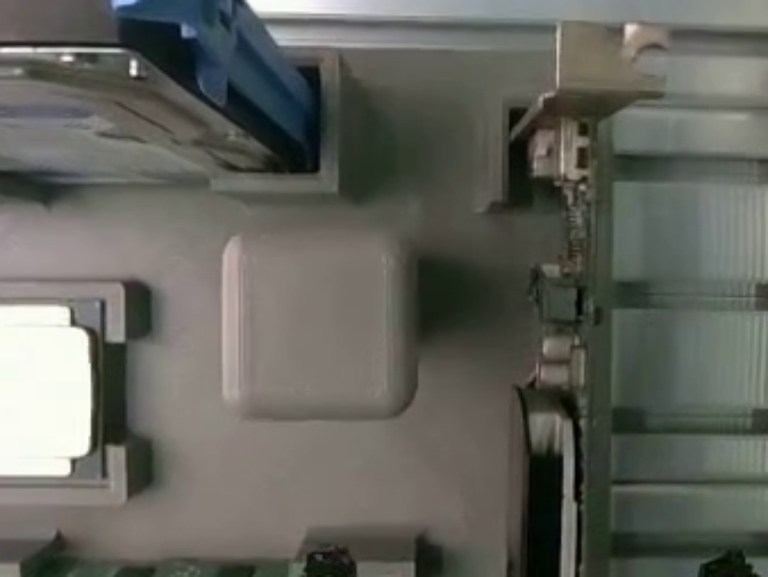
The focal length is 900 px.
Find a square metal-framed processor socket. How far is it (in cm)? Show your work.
Pixel: (32, 353)
Edge pixels: (40, 285), (40, 503)
Size in pixels = 503 − 285 = 218 px
Physical size ≈ 6.4 cm
Depth = focal length × physical size / size in pixels = 900 × 6.4 / 218 = 26.4 cm
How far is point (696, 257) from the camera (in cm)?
28.4
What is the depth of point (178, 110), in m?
0.158
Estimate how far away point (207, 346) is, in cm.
27.3
